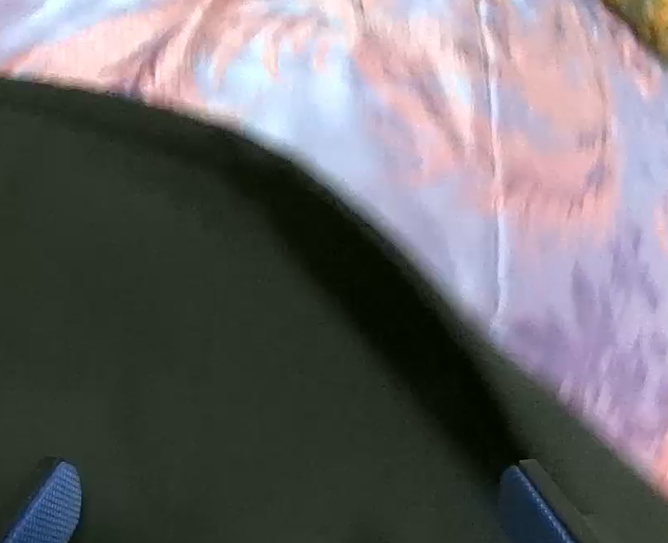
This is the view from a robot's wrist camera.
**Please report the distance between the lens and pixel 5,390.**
Roughly 4.7 inches from the viewpoint.

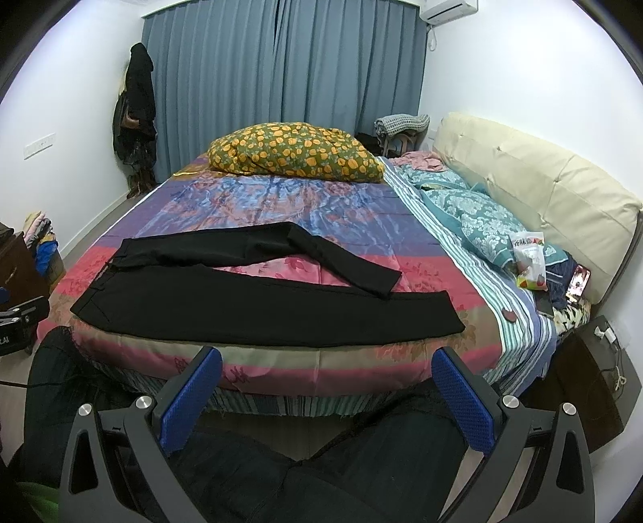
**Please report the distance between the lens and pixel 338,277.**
Roughly 23.8 inches from the viewpoint.

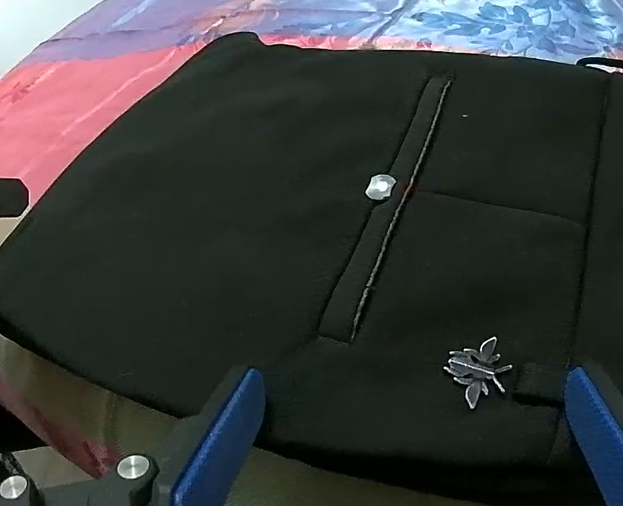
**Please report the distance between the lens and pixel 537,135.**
Roughly 6.2 inches from the viewpoint.

